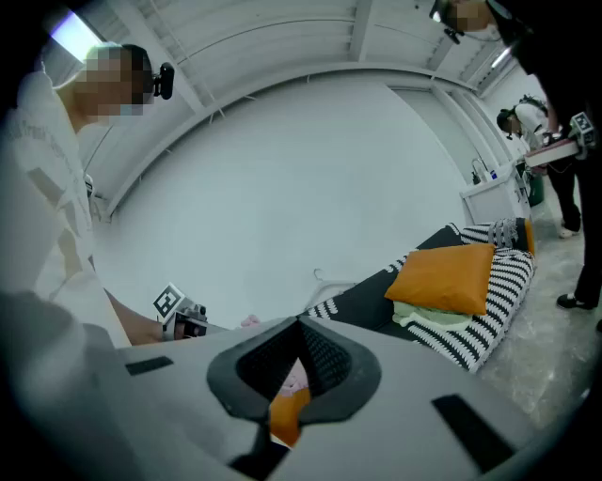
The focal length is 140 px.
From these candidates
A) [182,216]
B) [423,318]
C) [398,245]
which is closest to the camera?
[423,318]

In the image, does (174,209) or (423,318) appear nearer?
(423,318)

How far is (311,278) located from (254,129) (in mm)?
1411

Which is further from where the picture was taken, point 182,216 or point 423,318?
point 182,216

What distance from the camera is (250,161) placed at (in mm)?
1046

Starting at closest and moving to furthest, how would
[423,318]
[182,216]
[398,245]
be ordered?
1. [423,318]
2. [398,245]
3. [182,216]

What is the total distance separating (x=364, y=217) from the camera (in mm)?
944

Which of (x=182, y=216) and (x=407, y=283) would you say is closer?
(x=407, y=283)

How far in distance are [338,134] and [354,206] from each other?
0.678 meters

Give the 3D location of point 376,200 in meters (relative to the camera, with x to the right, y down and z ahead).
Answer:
(0.547, -0.313, 0.953)

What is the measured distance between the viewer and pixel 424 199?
0.929 meters

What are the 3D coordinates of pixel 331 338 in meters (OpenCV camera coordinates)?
(0.017, 0.054, 0.071)

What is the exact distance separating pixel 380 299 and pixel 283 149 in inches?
51.39

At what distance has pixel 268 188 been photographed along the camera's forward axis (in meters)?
1.007

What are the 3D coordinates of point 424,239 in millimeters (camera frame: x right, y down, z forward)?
(938, -32, 894)

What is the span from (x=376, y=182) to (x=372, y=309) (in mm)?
902

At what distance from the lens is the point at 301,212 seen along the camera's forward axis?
0.971m

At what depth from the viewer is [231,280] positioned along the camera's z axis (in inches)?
37.14

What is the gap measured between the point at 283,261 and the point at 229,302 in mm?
507

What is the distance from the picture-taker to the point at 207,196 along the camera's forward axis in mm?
1038

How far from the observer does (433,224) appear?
900 mm

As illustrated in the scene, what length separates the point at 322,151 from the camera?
3.336 feet

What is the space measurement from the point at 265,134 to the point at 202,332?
1.433 meters
